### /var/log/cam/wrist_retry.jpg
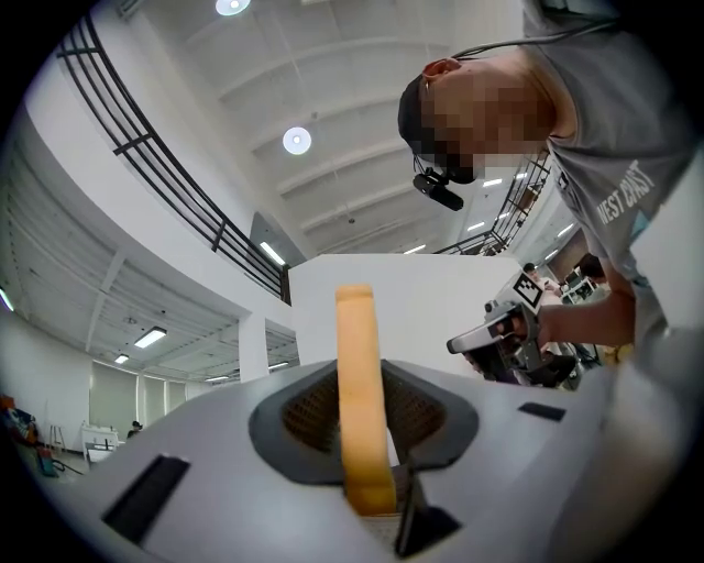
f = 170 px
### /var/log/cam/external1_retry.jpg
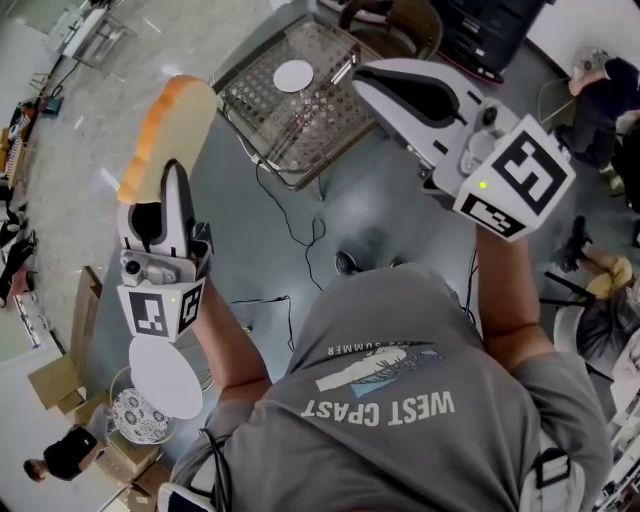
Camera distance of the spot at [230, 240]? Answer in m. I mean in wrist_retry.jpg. 2.05
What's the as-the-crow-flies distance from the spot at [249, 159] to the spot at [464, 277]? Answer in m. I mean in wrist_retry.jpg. 4.97
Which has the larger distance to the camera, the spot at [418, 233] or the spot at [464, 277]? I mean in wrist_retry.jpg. spot at [418, 233]
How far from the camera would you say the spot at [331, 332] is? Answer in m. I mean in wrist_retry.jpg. 2.41
